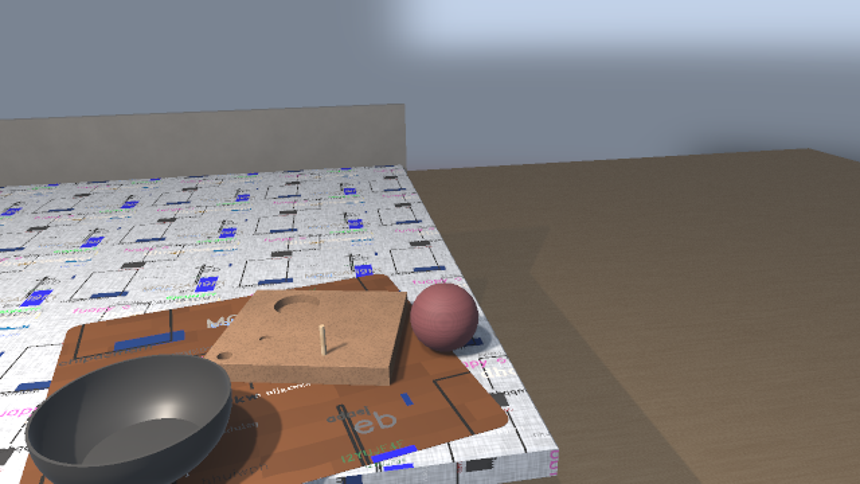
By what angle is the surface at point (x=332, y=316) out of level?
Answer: Around 0 deg.
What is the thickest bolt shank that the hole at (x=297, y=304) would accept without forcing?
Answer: Around 2 inches.
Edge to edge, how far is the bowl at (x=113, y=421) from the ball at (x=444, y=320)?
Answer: Around 7 inches.
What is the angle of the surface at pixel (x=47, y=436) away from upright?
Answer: Around 19 deg.
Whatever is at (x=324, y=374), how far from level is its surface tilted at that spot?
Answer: Around 90 deg.
